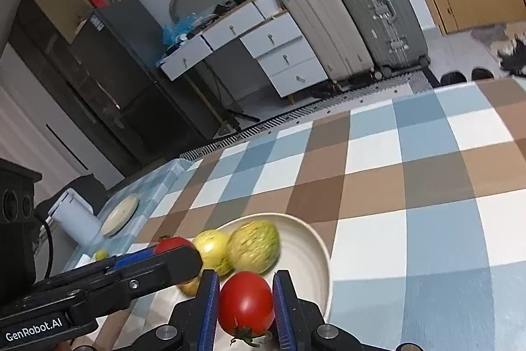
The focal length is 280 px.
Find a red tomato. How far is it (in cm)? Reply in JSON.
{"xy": [245, 298], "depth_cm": 11.2}
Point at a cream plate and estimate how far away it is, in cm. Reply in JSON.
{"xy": [124, 210], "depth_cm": 94.3}
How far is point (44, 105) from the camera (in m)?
2.415
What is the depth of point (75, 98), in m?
2.239
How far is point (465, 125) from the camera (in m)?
0.219
